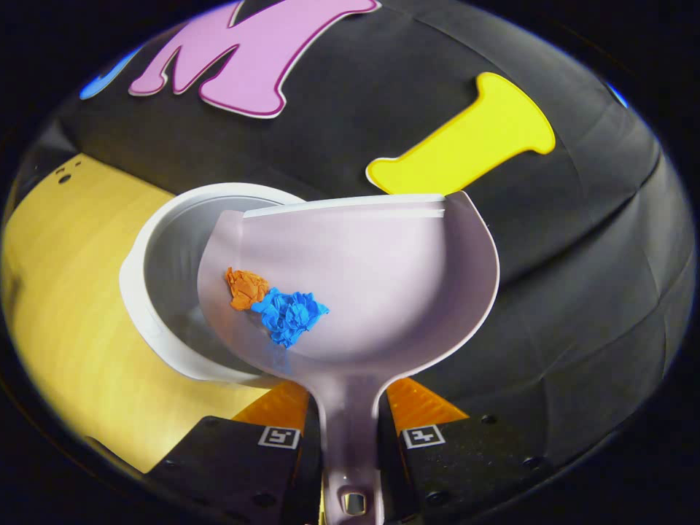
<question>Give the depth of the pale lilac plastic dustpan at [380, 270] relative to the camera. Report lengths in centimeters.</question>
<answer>16.6 cm</answer>
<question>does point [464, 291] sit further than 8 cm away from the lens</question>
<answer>Yes</answer>
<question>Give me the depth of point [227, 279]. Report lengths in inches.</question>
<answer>6.1 in</answer>
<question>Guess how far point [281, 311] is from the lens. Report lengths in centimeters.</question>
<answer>15.1 cm</answer>
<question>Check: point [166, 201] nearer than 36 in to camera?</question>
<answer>Yes</answer>
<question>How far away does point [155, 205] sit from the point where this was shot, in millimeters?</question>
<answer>373 mm</answer>
